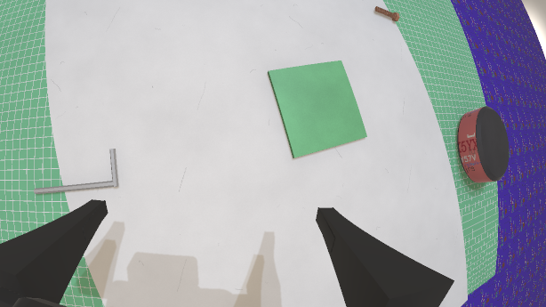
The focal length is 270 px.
Q1. lateral/vertical alignment correction for the can located at (483,145)
Give it in cm.
A1. 26.5 to the right; 0.5 up

Q2. According to the camera on the gripper, do we move up or down to point at the bolt located at (389,14)?
A2. up

Q3. how much left or right till im lined up with the tile located at (317,107)
Give it in cm.
A3. 7.6 to the right

Q4. How far to the side of the end effector does the bolt located at (389,14) lie in cm?
A4. 17.6 to the right

Q5. How far off is point (30,214) from the fingertips in each gripper direction in cm?
A5. 14.6 to the left; 3.6 down; 3.6 forward

Q6. How far left or right should I steer the arm to line up with the hex key located at (86,185) in cm?
A6. 9.3 to the left

Q7. how far do I still have to push forward to be even with the hex key located at (86,185)
Give it in cm. Digits only.
A7. 5.1

Q8. how far ahead of the gripper tips is the tile located at (317,107) along its axis
Give it in cm. Digits only.
A8. 10.0

